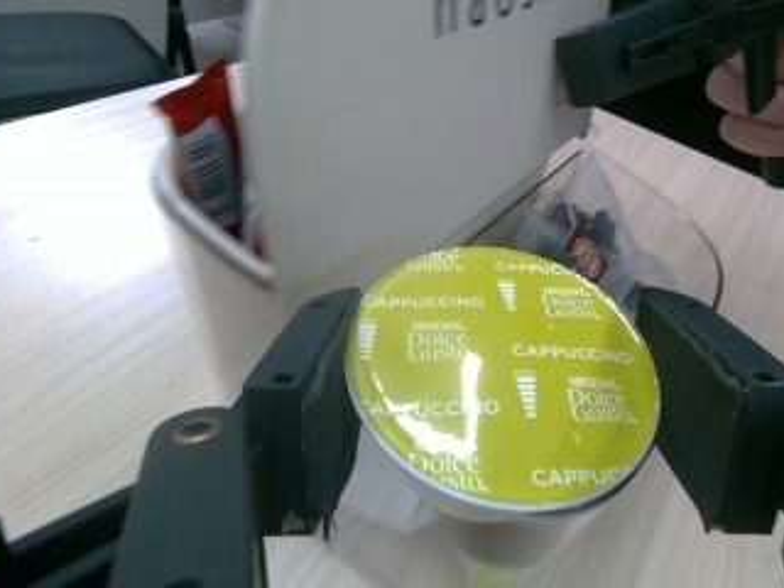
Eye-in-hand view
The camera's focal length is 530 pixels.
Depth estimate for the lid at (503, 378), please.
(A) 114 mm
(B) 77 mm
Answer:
B
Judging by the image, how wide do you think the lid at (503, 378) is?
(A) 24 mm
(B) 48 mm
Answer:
B
